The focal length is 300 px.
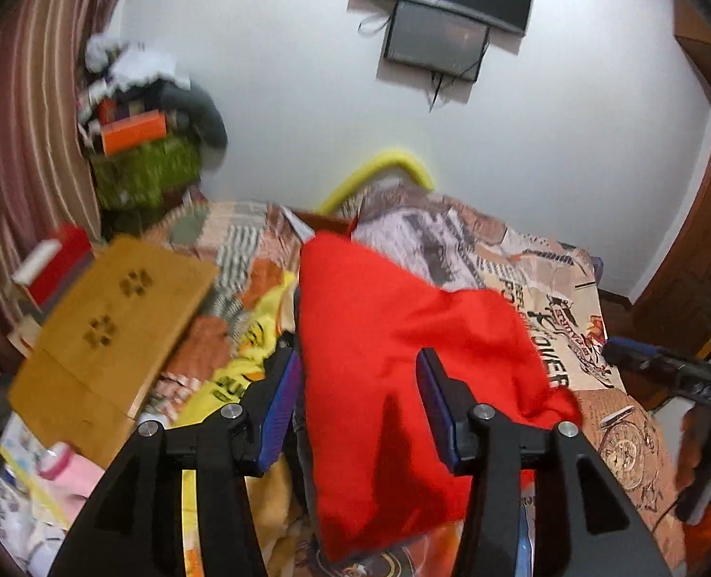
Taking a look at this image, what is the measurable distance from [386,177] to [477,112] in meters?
0.533

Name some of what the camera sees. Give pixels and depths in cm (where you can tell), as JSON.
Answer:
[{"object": "wooden board", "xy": [114, 327], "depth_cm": 40.0}, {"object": "red garment", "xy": [386, 355], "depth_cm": 16.5}, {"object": "yellow garment", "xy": [247, 350], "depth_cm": 44.0}, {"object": "bed", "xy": [620, 432]}]

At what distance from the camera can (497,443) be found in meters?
0.061

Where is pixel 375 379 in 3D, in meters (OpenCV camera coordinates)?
(0.011, 0.048, 0.150)

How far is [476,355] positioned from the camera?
22.4cm

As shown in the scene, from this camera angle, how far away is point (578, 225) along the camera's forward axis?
133.5cm

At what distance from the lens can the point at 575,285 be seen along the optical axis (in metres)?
0.650

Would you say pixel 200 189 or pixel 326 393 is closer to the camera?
pixel 326 393

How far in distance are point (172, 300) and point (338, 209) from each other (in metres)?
1.066

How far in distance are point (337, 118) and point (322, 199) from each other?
422 mm

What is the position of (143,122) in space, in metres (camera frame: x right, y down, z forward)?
(-0.787, -0.608, 0.738)

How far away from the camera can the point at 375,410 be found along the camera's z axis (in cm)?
13.9

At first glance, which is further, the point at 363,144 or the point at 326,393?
the point at 363,144

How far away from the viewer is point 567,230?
53.99 inches

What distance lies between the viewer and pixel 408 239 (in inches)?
21.21

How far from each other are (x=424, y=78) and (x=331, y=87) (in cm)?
40.1

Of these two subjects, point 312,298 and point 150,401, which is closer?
point 312,298

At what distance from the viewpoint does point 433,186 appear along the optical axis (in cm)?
131.7
